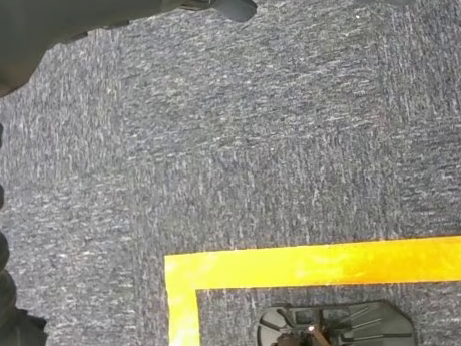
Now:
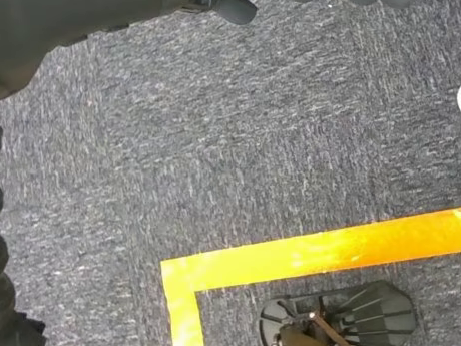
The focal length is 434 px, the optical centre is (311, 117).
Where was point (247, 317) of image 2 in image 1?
[245, 321]
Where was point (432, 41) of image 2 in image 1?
[458, 63]
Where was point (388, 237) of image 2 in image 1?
[395, 256]
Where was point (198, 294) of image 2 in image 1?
[199, 292]
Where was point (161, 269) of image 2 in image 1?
[165, 263]
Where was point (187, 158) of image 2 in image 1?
[200, 156]
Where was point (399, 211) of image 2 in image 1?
[409, 231]
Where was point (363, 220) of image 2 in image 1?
[371, 236]
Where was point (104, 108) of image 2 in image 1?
[123, 97]
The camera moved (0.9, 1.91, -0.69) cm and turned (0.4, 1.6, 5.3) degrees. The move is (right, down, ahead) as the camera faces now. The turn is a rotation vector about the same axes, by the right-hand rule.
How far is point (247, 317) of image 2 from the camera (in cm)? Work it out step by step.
In image 1: (245, 321)
Lens distortion: small
With the camera's turn undone = (245, 321) rotated by (-0.4, -1.6, -5.3) degrees = (252, 331)
Parallax in y = 331 - 317 = 14 px
Pixels from centre = 331 - 117 = 214 px
Depth = (focal length * move down - pixels from centre * move ahead) / parallax = (434 * 1.91 - 214 * (-0.69)) / 14 = (828.94 - (-147.66)) / 14 = 976.6 / 14 = 69.8 cm
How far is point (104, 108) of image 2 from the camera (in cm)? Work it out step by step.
In image 1: (123, 97)
Lens distortion: small
With the camera's turn undone = (123, 97) rotated by (-0.4, -1.6, -5.3) degrees = (108, 118)
Parallax in y = 118 - 108 = 10 px
Pixels from centre = 118 - 117 = 1 px
Depth = (focal length * move down - pixels from centre * move ahead) / parallax = (434 * 1.91 - 1 * (-0.69)) / 10 = (828.94 - (-0.69)) / 10 = 829.63 / 10 = 83.0 cm
